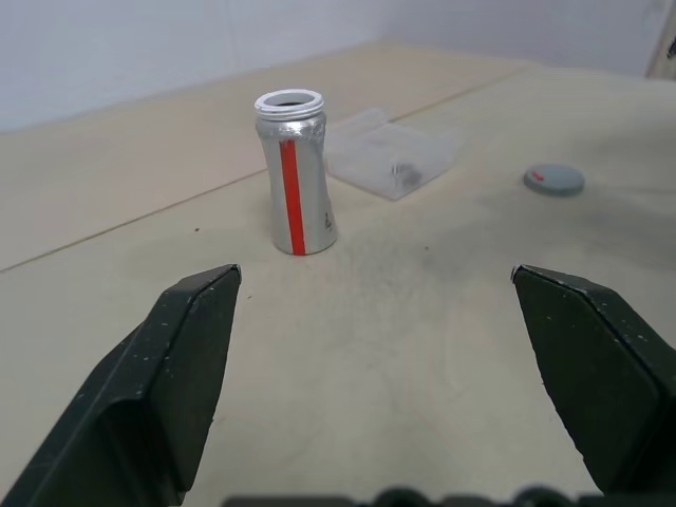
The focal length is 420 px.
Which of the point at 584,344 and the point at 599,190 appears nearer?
the point at 584,344

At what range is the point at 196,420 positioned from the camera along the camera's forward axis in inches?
2.87

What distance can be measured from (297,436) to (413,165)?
11.15 inches

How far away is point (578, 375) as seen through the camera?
77 mm

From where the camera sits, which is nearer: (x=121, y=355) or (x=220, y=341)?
(x=121, y=355)

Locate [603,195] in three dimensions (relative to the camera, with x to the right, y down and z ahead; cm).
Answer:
(21.5, -4.8, 33.3)

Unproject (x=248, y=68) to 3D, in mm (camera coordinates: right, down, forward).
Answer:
(-164, -345, 762)

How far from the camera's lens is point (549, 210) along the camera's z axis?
32.2cm

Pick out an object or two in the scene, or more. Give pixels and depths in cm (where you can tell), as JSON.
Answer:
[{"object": "jar", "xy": [295, 174], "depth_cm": 26.8}, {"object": "lid", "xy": [555, 176], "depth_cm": 36.3}, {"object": "box", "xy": [393, 160]}]

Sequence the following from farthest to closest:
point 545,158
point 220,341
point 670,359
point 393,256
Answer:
point 545,158 → point 393,256 → point 220,341 → point 670,359

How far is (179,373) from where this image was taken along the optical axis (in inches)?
2.62

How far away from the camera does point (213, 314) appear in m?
0.08

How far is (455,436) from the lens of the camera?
178 millimetres

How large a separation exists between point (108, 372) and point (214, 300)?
0.03m

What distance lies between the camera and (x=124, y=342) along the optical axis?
2.58 inches

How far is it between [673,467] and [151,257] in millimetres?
304

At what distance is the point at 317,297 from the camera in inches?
10.27

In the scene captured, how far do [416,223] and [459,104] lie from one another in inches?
11.58
